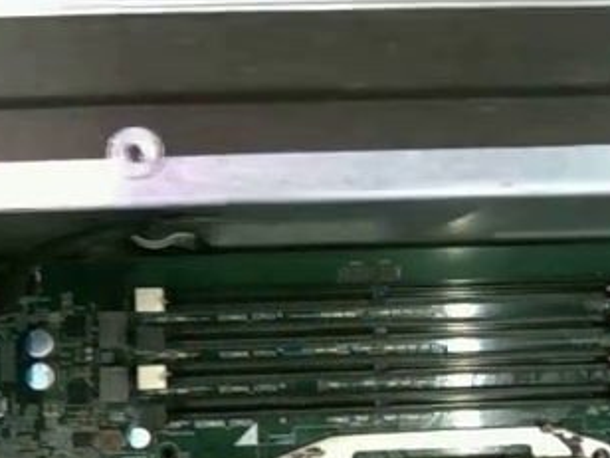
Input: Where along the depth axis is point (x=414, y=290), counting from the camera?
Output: ~0.231 m.
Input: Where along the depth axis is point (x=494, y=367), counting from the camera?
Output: ~0.232 m.
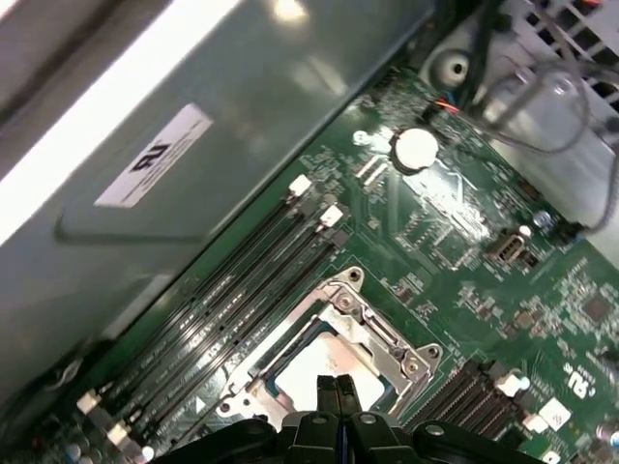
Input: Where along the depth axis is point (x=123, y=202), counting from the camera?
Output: ~0.091 m.
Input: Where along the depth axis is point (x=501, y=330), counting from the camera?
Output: ~0.193 m.
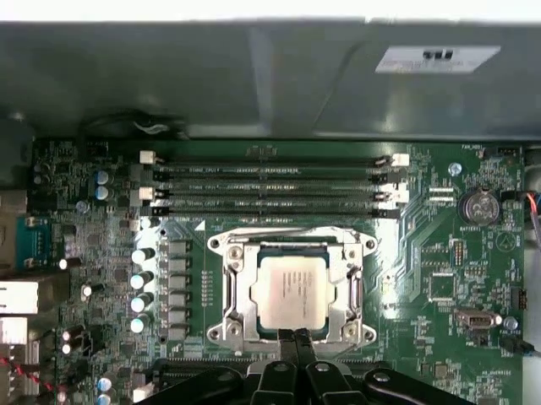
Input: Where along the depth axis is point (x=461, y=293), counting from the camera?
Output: ~0.204 m.
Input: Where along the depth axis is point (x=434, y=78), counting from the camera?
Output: ~0.110 m.
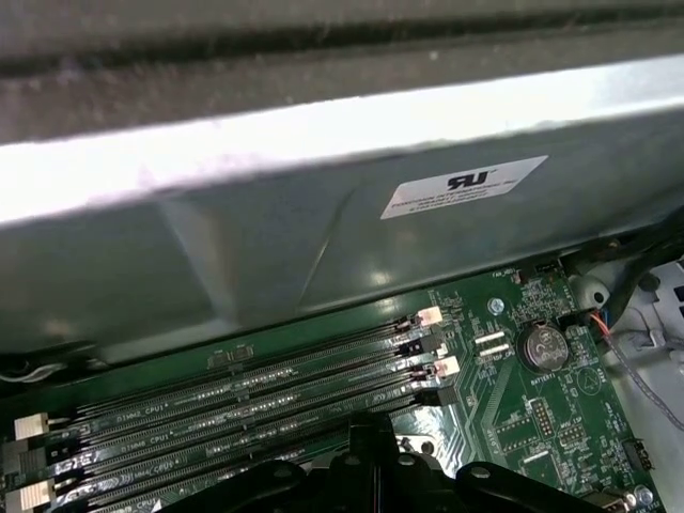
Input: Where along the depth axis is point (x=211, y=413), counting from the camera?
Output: ~0.158 m.
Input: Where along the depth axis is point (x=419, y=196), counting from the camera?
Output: ~0.080 m.
